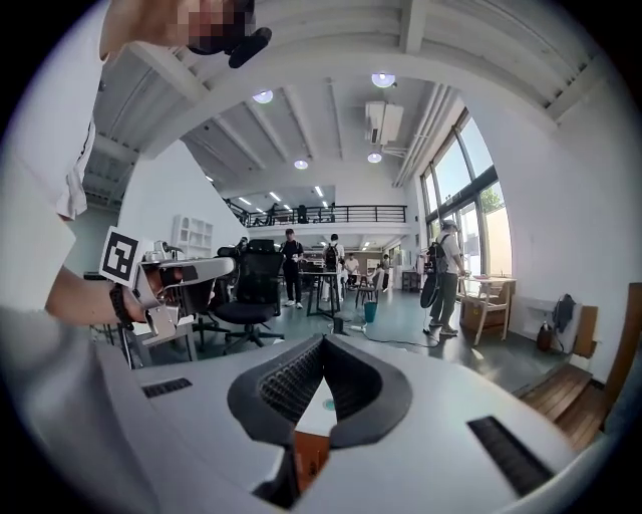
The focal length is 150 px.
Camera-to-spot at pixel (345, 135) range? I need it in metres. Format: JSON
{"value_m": 5.41}
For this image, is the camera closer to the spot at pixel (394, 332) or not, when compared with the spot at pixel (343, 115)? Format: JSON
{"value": true}
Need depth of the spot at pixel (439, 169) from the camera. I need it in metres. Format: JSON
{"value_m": 3.99}
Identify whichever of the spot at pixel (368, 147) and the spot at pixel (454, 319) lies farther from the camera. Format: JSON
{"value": "spot at pixel (368, 147)"}
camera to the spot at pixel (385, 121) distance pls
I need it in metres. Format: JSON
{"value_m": 3.78}
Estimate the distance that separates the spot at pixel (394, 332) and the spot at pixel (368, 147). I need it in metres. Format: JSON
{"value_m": 7.38}
